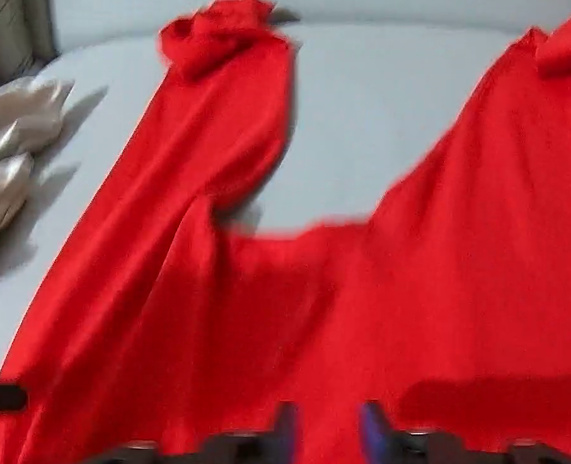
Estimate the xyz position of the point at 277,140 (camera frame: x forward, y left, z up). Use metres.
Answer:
(0.384, 0.007, 0.076)

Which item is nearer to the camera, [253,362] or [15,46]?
[253,362]

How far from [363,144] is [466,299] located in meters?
0.168

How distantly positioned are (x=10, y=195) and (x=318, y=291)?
32.5 cm

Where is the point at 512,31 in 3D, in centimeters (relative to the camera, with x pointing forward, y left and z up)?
(47.8, -26.2, 25.1)

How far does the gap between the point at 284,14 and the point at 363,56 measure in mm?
186

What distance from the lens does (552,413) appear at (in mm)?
193

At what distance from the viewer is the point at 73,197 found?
409 mm

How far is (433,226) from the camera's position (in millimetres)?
287

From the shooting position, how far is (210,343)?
10.07 inches

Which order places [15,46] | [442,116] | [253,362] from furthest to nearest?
[15,46], [442,116], [253,362]

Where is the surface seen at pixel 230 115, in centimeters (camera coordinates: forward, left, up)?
(42.7, 5.2, 11.0)

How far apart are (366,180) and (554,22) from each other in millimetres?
355

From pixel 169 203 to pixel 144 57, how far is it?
32.9 cm

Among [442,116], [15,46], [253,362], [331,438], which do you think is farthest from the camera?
[15,46]

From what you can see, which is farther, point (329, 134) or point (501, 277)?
point (329, 134)

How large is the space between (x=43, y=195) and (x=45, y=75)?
36.6 centimetres

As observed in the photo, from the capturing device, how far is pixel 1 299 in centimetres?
33.3

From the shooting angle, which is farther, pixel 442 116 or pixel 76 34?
pixel 76 34

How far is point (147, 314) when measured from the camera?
0.272 m

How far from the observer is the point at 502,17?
477mm

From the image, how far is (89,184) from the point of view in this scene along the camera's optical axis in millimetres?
415

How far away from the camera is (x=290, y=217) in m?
0.330
